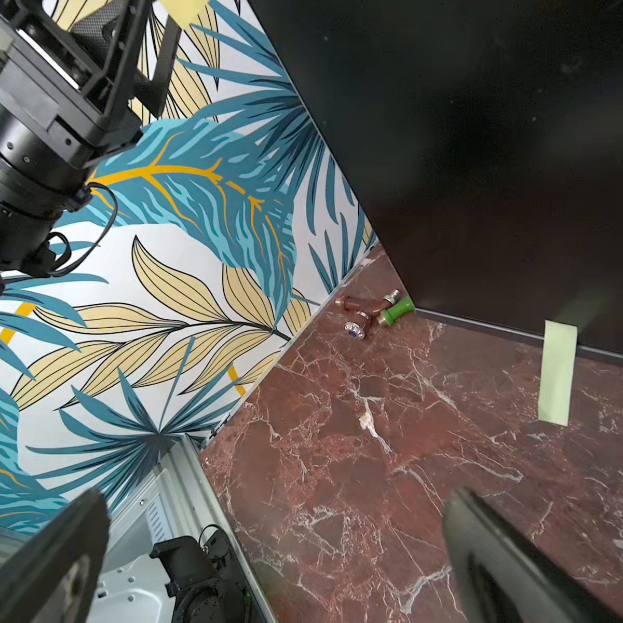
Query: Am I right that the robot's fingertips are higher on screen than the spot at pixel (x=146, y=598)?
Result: yes
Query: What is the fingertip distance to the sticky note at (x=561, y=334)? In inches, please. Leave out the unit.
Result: 11.0
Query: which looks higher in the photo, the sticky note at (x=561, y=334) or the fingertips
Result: the sticky note at (x=561, y=334)
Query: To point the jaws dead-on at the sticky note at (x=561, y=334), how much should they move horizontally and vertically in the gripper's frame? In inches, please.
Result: right by 8.5 and down by 1.9
